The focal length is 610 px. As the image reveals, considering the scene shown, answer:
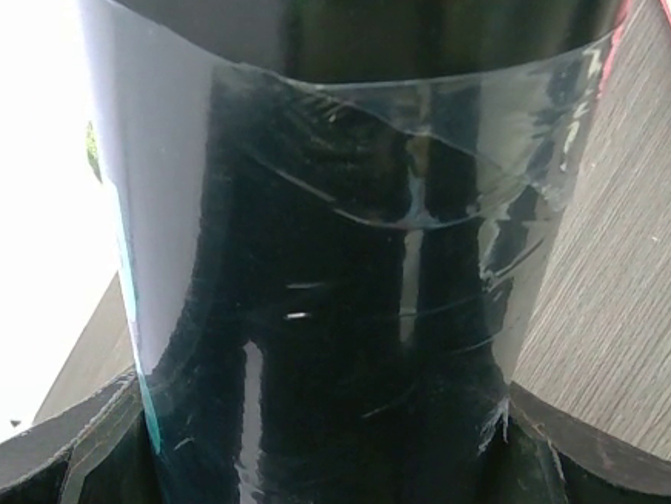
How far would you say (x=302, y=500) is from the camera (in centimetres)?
8.9

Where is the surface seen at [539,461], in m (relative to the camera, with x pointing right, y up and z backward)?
(0.029, -0.030, -0.084)

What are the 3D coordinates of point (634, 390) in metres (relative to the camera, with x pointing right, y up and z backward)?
(0.153, -0.071, -0.303)

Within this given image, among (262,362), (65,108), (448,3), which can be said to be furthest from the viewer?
(65,108)

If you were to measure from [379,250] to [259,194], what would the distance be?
0.015m

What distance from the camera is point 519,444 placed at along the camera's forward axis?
9.3 cm

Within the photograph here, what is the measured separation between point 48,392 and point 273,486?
0.715 m

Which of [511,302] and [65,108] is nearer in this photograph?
[511,302]

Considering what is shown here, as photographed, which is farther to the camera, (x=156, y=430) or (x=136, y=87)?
(x=156, y=430)

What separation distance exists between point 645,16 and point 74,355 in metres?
0.641

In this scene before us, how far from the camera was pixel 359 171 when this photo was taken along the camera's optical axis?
0.207ft

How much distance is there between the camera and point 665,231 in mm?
320

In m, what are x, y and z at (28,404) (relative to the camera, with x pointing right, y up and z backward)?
(-0.379, -0.188, -0.729)

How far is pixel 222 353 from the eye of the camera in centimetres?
7.8

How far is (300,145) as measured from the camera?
6.2 cm

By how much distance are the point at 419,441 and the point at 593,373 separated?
26.7 cm

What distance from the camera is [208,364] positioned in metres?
0.081

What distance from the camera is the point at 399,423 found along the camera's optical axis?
0.083 metres

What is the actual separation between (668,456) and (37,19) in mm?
623

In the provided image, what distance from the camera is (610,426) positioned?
304 mm

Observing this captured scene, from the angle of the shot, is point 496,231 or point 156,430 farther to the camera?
point 156,430

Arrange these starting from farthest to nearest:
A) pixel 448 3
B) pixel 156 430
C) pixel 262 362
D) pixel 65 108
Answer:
pixel 65 108
pixel 156 430
pixel 262 362
pixel 448 3
